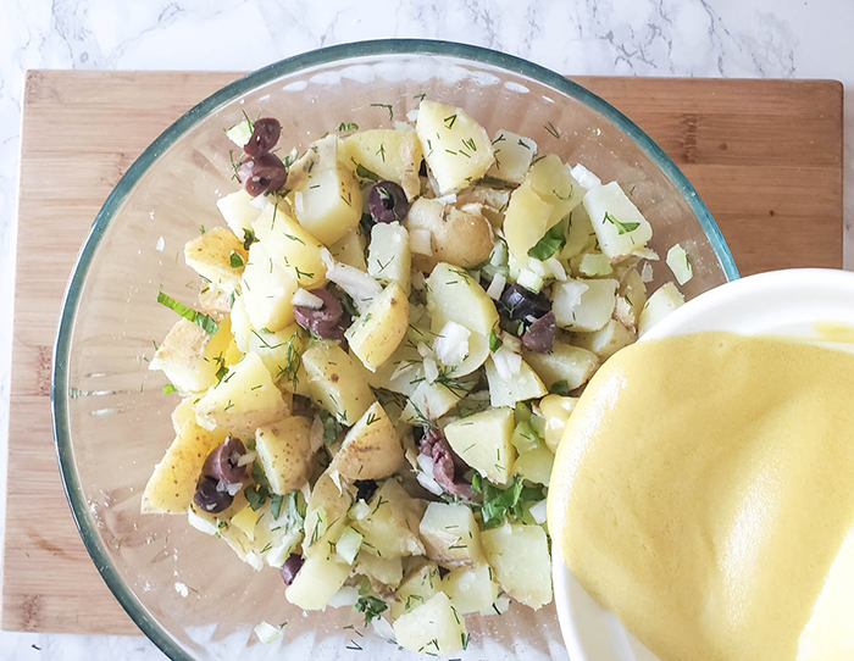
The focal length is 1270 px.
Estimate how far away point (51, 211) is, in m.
0.545
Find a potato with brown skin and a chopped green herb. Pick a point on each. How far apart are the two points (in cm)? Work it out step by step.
Potato with brown skin: pixel (450, 234), depth: about 44.9 cm
Chopped green herb: pixel (188, 314), depth: about 48.2 cm
Gap across the image: about 10.3 cm
Depth gap = 48.2 - 44.9 = 3.3 cm
Distance = sqrt(gap across the image^2 + depth gap^2) = sqrt(10.3^2 + 3.3^2) = 10.8 cm
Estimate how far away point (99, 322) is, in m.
0.491
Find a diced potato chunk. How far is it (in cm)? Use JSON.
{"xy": [179, 470], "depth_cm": 45.8}
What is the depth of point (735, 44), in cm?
55.2
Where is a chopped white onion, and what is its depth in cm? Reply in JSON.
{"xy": [351, 281], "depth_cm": 45.1}
